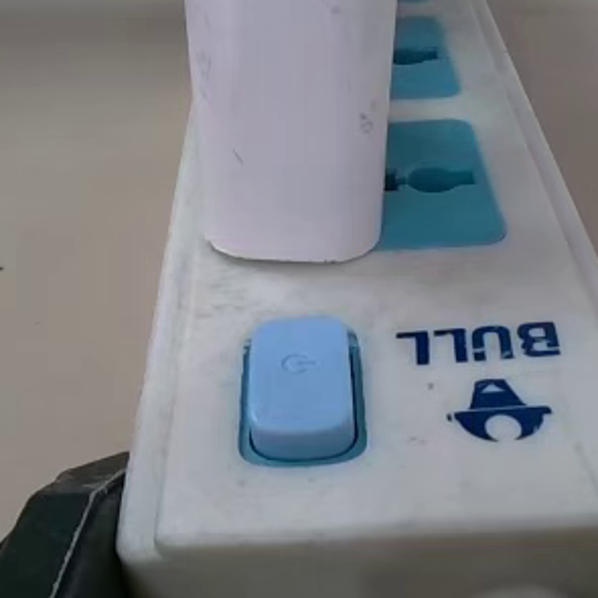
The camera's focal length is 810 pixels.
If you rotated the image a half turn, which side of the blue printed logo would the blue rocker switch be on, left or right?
right
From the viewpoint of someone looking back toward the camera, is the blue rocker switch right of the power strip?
yes
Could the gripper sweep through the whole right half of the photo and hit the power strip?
yes
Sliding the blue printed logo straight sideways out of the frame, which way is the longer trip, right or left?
left
